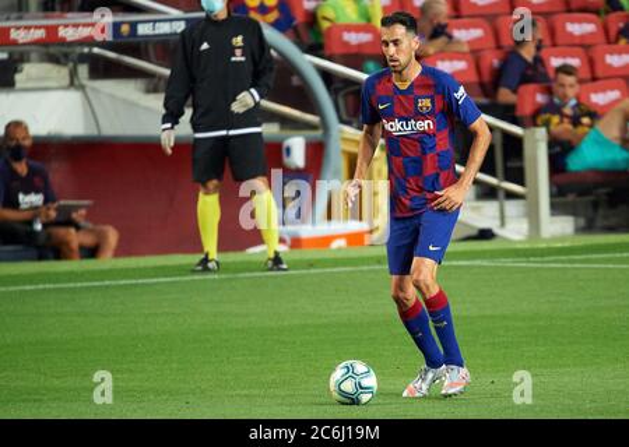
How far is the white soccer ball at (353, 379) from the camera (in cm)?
936.7
